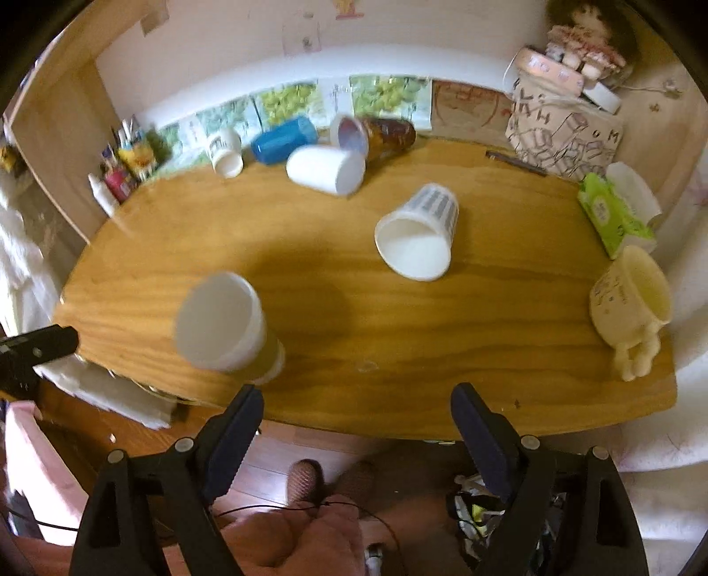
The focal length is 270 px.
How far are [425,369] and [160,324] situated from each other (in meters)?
0.302

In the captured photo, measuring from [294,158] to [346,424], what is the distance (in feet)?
1.051

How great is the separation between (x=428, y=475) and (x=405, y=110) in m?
1.004

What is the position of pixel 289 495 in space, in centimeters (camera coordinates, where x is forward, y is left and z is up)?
(70.4, 21.8, -57.9)

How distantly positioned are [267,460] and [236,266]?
80.5 centimetres

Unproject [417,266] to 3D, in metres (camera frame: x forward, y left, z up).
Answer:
(0.256, -0.056, 0.044)

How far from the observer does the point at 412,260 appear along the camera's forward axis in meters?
0.256

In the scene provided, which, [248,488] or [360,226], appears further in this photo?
[248,488]

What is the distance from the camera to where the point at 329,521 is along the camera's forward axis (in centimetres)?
50.8

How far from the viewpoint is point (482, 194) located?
321 mm

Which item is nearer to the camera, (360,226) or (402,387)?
(402,387)

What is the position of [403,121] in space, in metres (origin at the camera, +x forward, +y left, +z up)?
(0.333, -0.068, 0.286)

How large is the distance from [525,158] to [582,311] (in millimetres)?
295

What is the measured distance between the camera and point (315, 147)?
0.310 meters

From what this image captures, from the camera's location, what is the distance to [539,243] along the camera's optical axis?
0.276 meters

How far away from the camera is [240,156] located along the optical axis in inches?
14.90

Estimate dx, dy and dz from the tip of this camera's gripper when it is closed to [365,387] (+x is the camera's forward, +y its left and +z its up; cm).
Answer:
(9.0, -0.5, -2.6)

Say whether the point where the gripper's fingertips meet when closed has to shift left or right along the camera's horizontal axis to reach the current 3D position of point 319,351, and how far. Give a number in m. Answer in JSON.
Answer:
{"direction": "left", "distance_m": 0.035}

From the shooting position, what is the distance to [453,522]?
0.668 meters

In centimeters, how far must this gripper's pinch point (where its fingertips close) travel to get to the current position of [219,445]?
7.4

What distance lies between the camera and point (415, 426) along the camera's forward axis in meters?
0.200

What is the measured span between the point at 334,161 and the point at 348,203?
0.188 ft

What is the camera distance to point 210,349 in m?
0.156

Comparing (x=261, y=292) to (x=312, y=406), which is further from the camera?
(x=261, y=292)

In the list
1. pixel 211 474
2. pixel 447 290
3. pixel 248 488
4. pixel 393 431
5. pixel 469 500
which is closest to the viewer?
pixel 211 474

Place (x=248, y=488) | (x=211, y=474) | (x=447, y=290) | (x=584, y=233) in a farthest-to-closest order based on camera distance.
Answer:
(x=248, y=488)
(x=584, y=233)
(x=447, y=290)
(x=211, y=474)

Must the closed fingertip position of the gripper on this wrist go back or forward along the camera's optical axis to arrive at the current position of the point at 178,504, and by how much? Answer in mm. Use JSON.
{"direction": "back", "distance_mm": 85}
